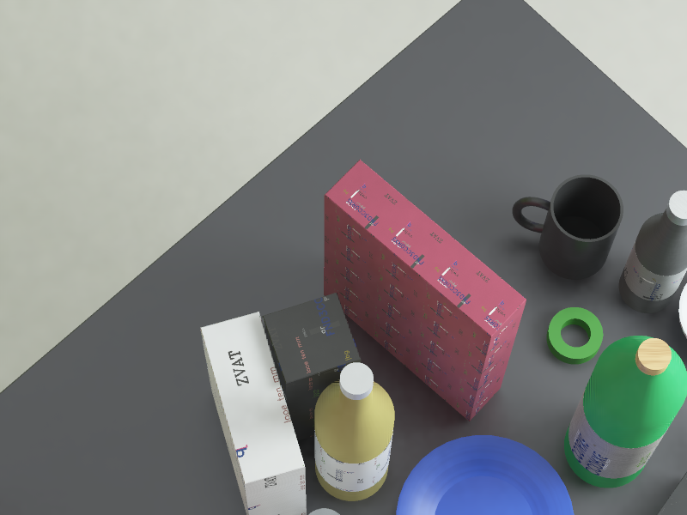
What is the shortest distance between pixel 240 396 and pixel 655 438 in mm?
397

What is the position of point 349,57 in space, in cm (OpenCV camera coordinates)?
(1.0, -32.2, 307.8)

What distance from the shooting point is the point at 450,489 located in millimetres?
1972

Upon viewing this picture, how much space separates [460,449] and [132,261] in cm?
108.8

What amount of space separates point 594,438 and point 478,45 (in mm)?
524

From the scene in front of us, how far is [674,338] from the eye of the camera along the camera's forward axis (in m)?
2.038

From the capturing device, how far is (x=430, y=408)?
2.007m

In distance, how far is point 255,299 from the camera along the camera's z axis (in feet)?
6.720

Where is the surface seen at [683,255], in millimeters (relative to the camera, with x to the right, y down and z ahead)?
(340, -2, 1909)

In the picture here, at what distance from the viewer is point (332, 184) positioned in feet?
6.882

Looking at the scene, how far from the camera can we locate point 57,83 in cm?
305.5

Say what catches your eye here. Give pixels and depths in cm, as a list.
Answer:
- box (309, 354): 180.4 cm

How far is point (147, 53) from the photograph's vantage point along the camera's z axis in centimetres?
307.6

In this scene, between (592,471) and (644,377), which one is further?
(592,471)

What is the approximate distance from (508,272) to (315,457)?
310 mm

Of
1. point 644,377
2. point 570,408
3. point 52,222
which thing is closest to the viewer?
point 644,377

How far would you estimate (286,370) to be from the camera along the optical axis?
5.900ft
